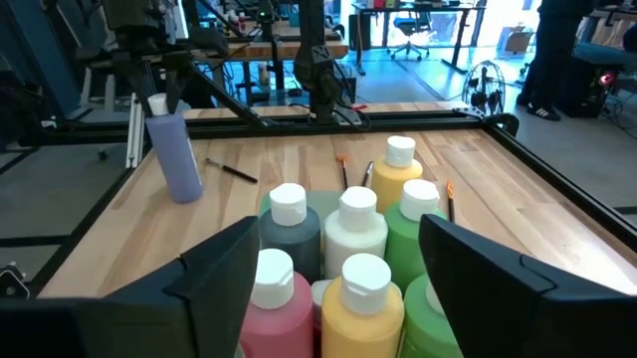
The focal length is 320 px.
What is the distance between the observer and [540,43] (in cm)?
288.5

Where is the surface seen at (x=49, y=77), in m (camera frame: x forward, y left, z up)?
(2.728, 2.282, 0.844)

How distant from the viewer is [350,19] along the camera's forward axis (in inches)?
171.40

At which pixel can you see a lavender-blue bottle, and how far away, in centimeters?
[177,154], 45.9 centimeters

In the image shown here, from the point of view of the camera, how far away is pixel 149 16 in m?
0.389

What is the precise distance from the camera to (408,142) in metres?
0.317

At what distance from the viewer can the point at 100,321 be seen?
0.036m

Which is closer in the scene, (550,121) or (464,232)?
(464,232)

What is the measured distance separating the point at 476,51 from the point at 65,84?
503.6cm

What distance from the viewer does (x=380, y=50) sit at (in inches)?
192.61

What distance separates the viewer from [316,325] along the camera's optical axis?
21.3cm

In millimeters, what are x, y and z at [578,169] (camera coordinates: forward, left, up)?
(2195, -1794, 45)

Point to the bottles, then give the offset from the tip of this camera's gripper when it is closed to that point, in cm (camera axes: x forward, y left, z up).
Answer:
(338, 248), offset (13.1, -0.6, -3.5)

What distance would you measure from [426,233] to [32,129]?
0.849 metres

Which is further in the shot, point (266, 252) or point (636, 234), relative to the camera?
point (636, 234)

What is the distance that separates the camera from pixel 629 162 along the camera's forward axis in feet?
7.440

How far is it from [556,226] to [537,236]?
4.2 centimetres

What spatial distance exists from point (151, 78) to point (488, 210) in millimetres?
525

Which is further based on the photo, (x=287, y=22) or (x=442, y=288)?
(x=287, y=22)
